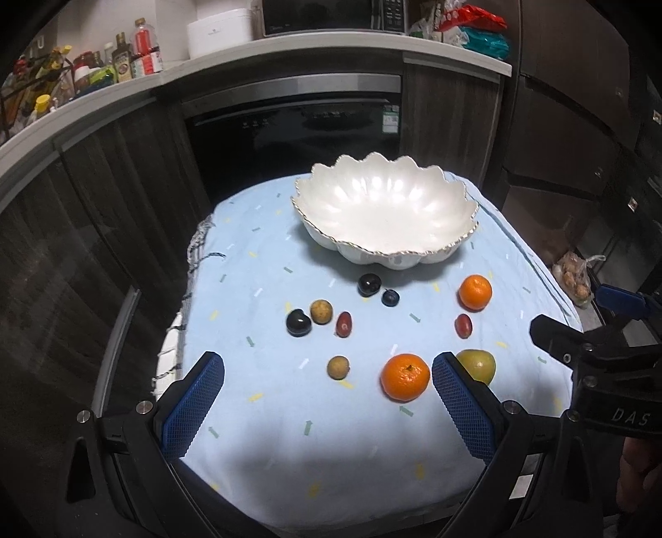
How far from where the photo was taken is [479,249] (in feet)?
1.149

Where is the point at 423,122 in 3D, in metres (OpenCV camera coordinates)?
(0.267, -0.445, 0.572)

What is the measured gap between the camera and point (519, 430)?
0.049 metres

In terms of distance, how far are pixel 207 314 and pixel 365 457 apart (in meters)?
0.247

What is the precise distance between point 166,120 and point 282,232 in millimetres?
514

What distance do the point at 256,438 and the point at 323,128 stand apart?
0.679m

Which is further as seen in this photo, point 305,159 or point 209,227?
point 305,159

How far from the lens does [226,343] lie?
0.892 ft

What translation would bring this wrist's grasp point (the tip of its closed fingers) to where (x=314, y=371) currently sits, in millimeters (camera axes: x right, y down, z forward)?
(-13, 57, 118)

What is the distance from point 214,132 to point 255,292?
52.4cm

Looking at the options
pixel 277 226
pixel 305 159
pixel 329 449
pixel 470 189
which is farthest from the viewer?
pixel 305 159

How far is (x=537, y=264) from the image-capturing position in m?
0.318

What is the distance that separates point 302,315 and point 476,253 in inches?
11.06

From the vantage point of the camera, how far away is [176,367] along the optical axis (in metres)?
0.250

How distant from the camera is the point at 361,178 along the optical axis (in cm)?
44.8

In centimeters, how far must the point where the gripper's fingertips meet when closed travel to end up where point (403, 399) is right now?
13.0

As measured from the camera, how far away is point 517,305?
0.276 m

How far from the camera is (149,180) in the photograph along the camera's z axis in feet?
1.489

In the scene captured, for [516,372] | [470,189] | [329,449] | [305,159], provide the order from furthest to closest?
[305,159] > [470,189] > [516,372] > [329,449]

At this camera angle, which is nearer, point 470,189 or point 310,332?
point 310,332

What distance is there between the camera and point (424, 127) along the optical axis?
581 millimetres

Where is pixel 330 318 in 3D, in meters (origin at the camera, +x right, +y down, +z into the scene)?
(0.003, 0.041, 0.286)

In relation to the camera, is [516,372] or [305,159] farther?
[305,159]

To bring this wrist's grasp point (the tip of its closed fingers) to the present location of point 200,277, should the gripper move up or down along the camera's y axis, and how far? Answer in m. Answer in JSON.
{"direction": "up", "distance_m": 0.042}

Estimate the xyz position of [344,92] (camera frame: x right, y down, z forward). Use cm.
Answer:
(4.2, -47.7, 51.0)

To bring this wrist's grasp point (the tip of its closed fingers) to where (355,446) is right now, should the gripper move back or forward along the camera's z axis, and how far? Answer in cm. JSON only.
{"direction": "forward", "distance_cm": 6.5}

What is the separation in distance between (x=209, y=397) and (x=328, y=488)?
16.5 cm
